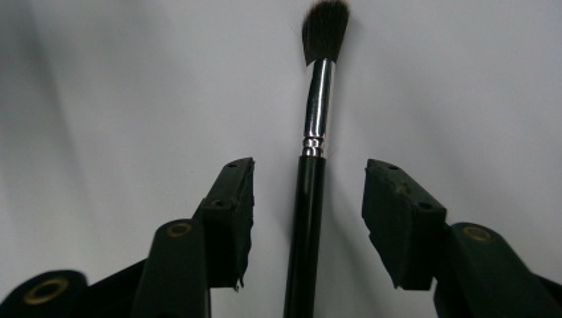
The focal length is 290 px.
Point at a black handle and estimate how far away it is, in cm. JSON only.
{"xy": [302, 261], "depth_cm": 10.3}
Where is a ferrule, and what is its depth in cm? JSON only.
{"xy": [317, 123], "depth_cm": 13.1}
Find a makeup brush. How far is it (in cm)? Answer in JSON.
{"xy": [325, 24], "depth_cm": 13.5}
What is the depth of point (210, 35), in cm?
16.1
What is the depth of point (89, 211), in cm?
14.4
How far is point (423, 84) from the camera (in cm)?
13.9
